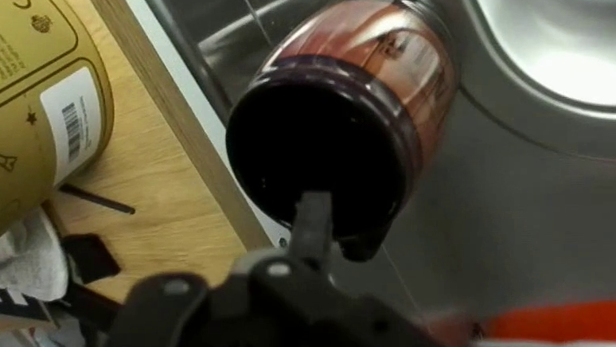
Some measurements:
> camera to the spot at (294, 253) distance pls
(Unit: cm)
12.5 cm
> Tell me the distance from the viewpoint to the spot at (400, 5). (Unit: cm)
28.4 cm
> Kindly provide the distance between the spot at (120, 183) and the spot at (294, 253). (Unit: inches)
13.5 in
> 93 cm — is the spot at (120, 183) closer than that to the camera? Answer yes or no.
yes
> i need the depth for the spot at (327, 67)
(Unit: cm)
23.2 cm
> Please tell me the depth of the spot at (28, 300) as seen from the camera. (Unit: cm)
56.5 cm
